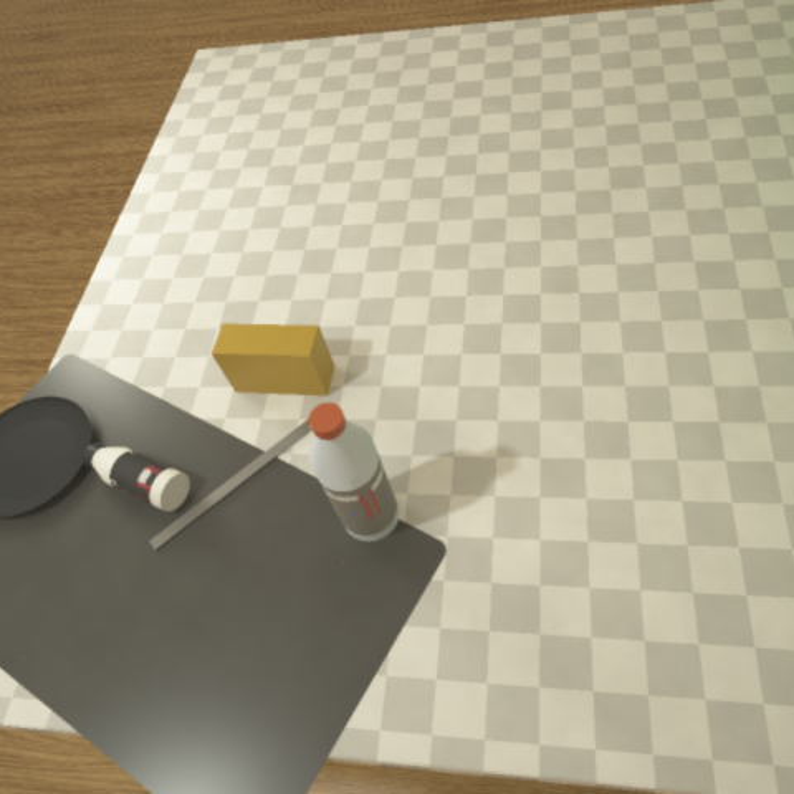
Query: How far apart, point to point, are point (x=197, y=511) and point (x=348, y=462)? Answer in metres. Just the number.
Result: 0.26
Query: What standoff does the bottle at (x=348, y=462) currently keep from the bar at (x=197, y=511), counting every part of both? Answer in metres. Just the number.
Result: 0.10
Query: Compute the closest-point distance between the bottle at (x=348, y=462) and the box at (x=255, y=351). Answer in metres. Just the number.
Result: 0.14
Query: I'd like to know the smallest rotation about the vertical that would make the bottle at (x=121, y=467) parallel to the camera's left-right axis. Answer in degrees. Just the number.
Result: 28
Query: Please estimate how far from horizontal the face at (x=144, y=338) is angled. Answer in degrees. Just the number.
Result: 0
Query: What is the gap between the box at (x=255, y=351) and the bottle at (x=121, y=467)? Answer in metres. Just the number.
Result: 0.13
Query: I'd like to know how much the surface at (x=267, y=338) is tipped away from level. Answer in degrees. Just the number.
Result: 0
